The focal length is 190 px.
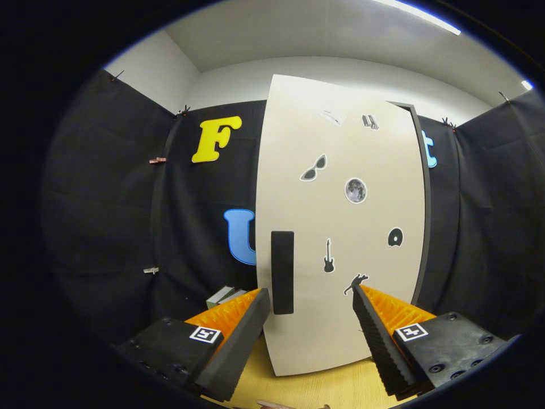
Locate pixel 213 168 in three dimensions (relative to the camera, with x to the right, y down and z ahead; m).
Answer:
(-0.318, -0.213, 0.944)

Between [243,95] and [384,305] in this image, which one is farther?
[243,95]

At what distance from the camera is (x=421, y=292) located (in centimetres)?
72.4

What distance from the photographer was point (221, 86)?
116.7 centimetres

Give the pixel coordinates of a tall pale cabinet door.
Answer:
(335,226)

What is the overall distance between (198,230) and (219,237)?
0.416 ft

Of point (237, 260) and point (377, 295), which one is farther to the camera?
point (237, 260)

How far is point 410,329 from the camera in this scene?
0.052 metres

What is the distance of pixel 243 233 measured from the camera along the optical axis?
86.6 cm

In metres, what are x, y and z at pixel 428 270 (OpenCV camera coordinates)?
(0.890, 0.445, 0.735)

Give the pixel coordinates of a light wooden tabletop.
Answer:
(318, 386)

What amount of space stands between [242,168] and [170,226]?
563mm

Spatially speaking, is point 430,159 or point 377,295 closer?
point 377,295

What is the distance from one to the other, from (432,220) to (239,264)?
1.094m

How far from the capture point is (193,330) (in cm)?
7.3

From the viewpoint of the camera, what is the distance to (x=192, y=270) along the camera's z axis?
2.976 ft

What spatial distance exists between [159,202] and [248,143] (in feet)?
2.127

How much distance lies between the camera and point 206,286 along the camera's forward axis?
87.9 centimetres

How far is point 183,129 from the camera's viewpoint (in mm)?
1047
